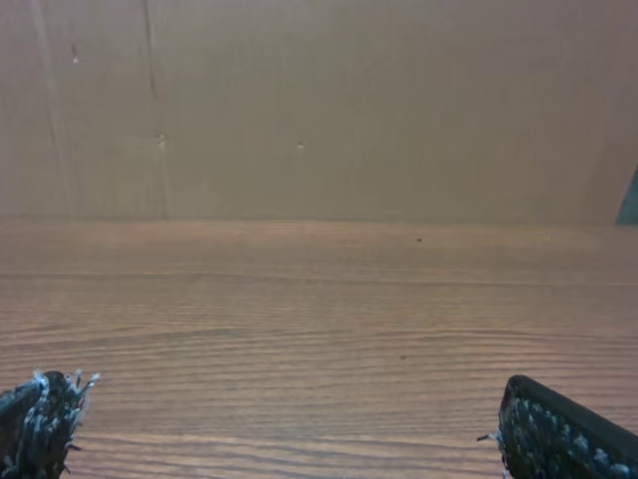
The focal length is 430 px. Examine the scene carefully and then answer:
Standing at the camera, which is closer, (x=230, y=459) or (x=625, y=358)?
(x=230, y=459)

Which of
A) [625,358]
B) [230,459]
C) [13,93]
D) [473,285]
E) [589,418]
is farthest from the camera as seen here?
[13,93]

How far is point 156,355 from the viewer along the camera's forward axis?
1.206 feet

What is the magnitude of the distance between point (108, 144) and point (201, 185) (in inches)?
5.47

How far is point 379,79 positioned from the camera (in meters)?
0.569

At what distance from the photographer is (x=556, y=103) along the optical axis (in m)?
0.594

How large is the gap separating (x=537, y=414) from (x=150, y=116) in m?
0.591

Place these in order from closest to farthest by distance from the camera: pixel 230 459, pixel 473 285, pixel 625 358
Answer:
pixel 230 459 → pixel 625 358 → pixel 473 285

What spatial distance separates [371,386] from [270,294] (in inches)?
6.23

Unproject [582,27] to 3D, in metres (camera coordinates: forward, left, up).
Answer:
(0.555, -0.329, 0.266)

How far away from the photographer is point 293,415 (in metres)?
0.319

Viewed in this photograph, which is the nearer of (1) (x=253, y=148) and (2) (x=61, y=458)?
(2) (x=61, y=458)

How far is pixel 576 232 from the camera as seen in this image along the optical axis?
0.641m

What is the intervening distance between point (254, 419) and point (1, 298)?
31.7 centimetres

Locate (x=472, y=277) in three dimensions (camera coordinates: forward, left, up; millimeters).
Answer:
(513, -178, -44)

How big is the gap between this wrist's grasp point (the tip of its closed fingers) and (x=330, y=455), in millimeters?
226

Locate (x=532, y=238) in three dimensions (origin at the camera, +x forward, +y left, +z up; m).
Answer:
(0.616, -0.295, 0.001)

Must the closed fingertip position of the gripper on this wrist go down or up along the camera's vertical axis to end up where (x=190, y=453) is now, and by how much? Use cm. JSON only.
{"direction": "down", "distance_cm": 10.9}

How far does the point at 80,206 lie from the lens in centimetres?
61.5

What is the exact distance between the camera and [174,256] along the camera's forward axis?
530 millimetres

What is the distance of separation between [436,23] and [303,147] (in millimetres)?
227

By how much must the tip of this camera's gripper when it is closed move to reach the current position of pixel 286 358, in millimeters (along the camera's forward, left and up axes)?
(279, 23, -69)

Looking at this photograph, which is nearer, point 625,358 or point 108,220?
point 625,358

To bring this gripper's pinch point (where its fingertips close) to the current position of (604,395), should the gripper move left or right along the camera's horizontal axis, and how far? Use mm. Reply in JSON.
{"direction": "right", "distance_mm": 231}

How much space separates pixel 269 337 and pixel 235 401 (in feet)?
0.260

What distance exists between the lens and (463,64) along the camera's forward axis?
1.860ft

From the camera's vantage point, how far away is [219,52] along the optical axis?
0.544 metres
